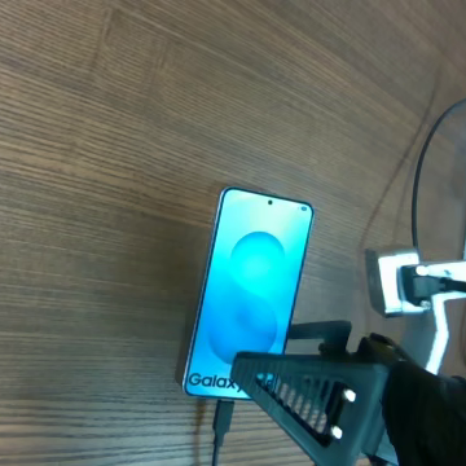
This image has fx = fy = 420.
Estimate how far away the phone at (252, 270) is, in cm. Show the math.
Actual size ~ 14.8 cm
Edges: (225, 398), (269, 196)
Size in the image = sqrt((269 - 225)**2 + (398 - 196)**2) = 207 px
Distance = focal length * actual size / size in the image = 420 * 14.8 / 207 = 30.0 cm
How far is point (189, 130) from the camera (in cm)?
26.3
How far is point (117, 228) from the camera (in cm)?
24.8
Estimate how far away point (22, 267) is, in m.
0.223
